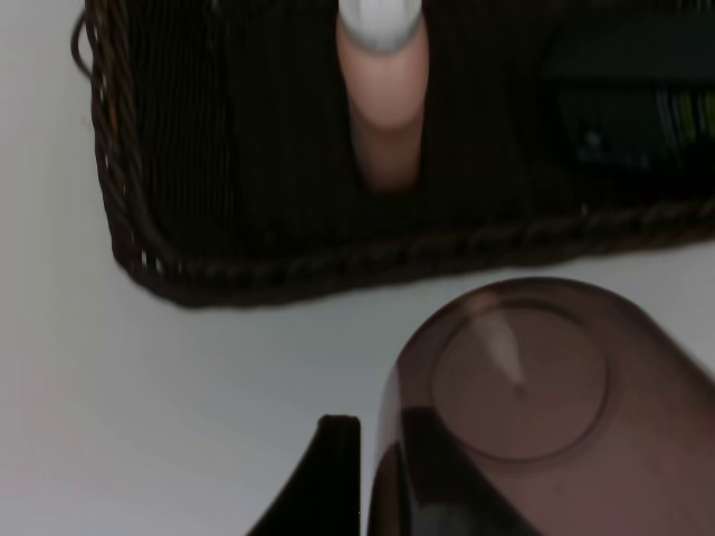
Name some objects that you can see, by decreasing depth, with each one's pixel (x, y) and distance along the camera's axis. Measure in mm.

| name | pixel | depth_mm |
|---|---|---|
| dark woven basket | [228, 175] | 327 |
| pink bottle | [383, 45] | 225 |

